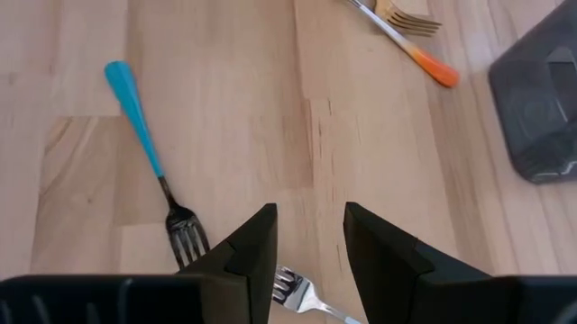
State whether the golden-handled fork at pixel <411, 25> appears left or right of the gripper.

right

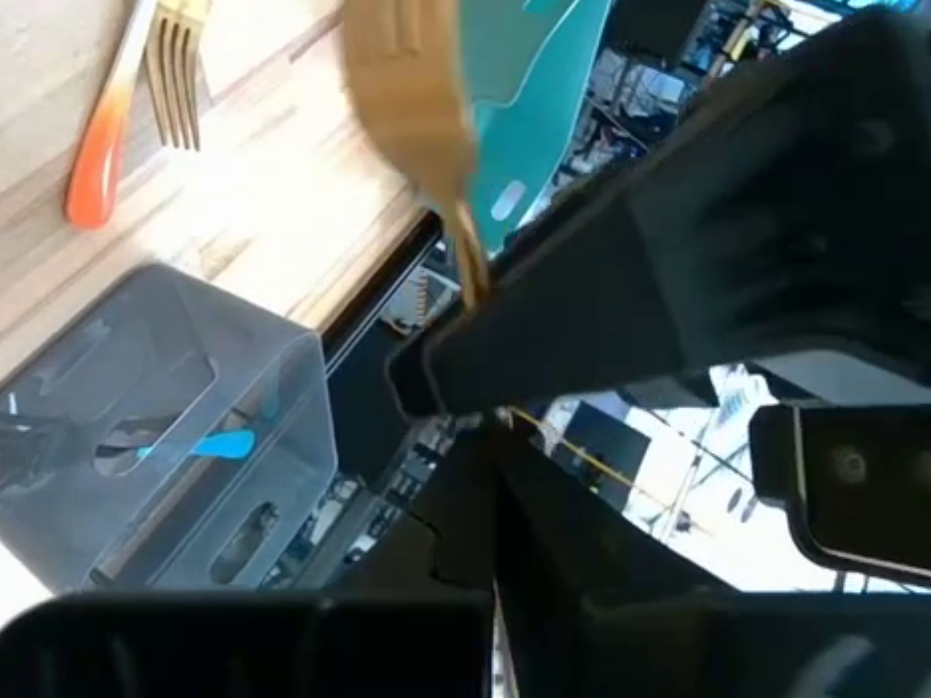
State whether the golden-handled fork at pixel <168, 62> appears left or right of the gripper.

left

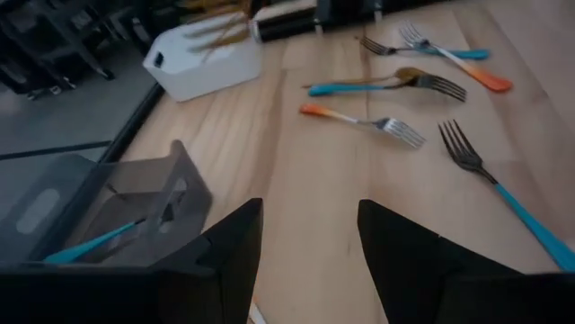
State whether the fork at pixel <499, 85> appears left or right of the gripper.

right

